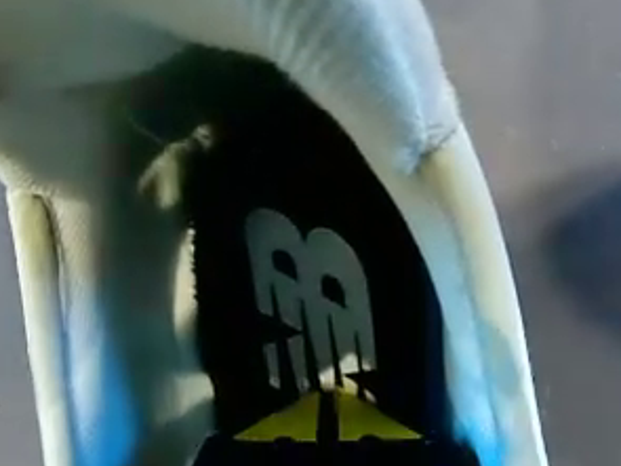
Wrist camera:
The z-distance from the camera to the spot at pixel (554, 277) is 0.133 m.
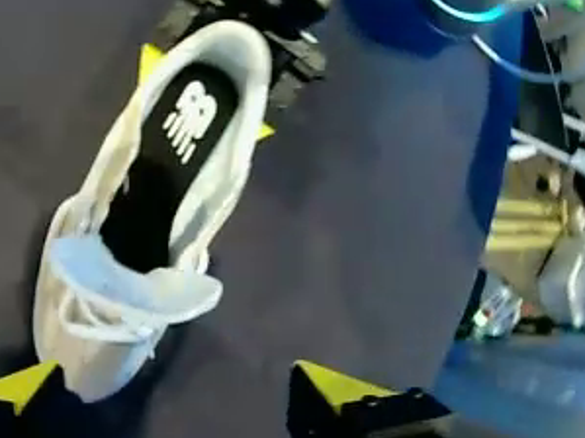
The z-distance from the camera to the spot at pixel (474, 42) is 0.522 m.
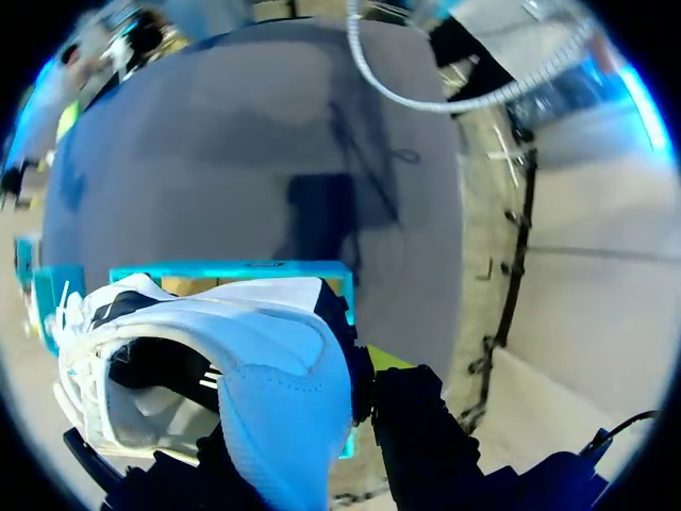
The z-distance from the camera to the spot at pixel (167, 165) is 0.337 m.
